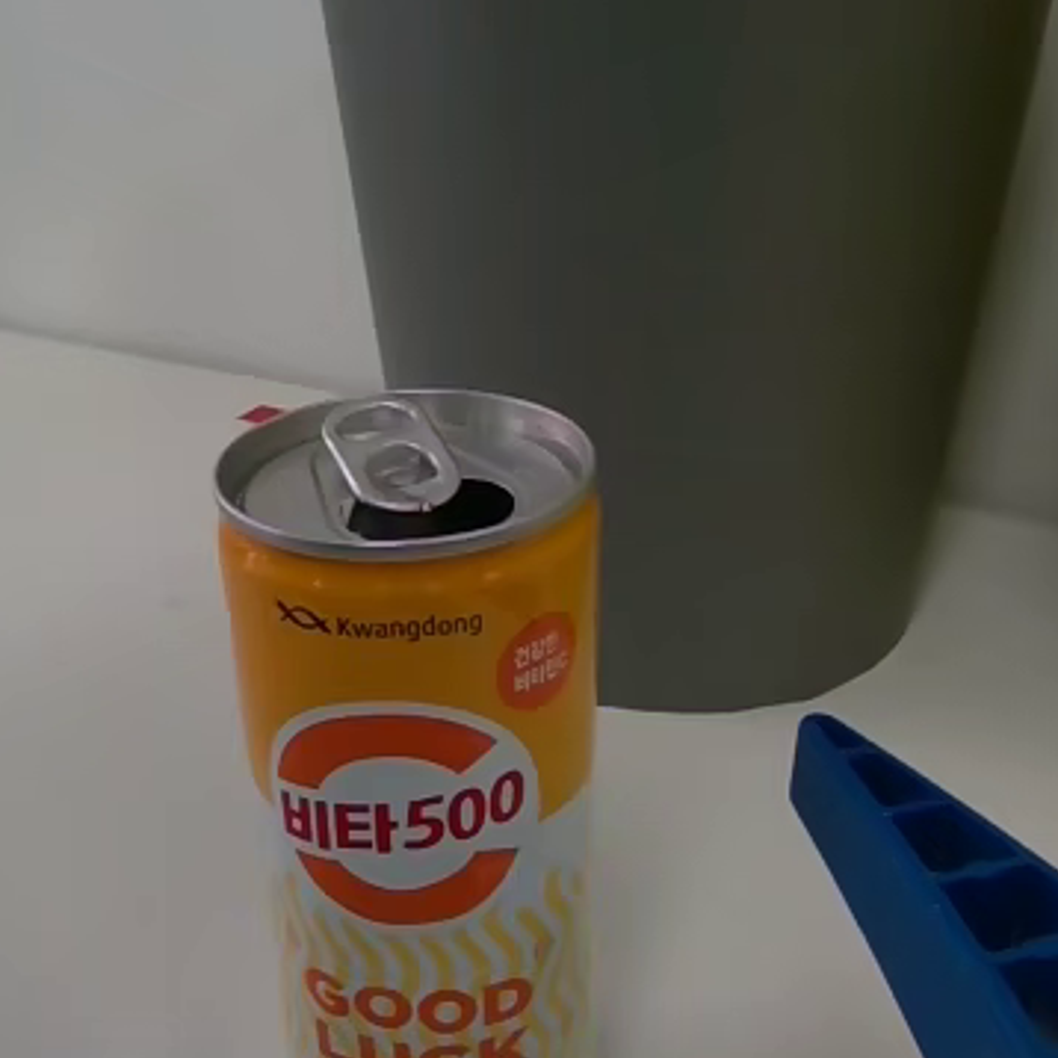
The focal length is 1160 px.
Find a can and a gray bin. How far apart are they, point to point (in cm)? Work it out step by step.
Can: pixel (415, 630), depth ≈ 13.9 cm
Gray bin: pixel (728, 131), depth ≈ 24.8 cm
Offset in the image plane ≈ 11.3 cm
Depth offset = 24.8 - 13.9 = 10.9 cm
Distance = sqrt(offset in the image plane^2 + depth offset^2) = sqrt(11.3^2 + 10.9^2) = 15.7 cm
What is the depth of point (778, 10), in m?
0.23
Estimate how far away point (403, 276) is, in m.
0.31
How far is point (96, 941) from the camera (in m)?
0.26
